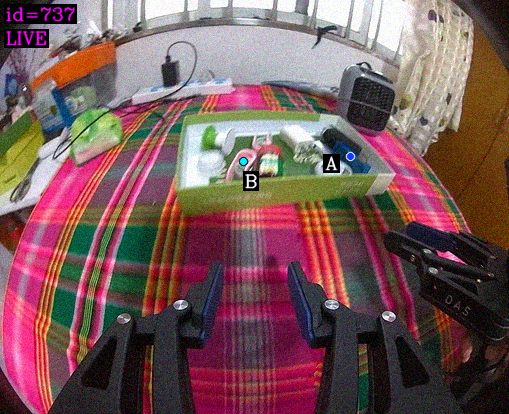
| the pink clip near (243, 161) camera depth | 202 mm |
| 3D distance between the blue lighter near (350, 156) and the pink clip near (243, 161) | 127 mm |
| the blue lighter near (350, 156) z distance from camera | 207 mm |
